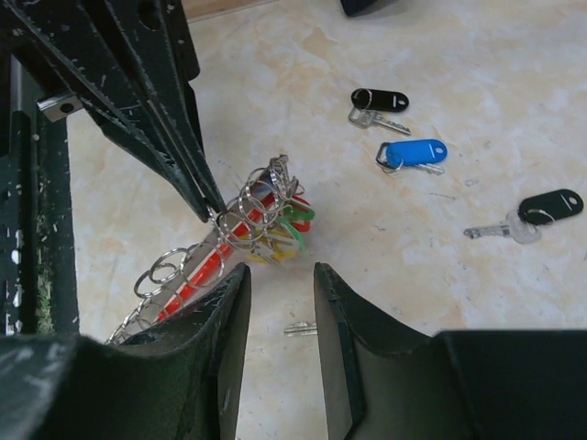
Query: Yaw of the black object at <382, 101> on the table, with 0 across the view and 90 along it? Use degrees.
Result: About 5°
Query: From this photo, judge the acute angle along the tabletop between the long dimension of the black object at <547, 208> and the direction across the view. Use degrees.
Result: About 18°
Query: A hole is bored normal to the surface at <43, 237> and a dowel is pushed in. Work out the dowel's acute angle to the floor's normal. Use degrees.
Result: About 8°
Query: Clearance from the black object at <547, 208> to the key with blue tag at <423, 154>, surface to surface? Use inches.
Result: About 2.3 in
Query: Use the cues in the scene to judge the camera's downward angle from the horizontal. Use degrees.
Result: About 68°
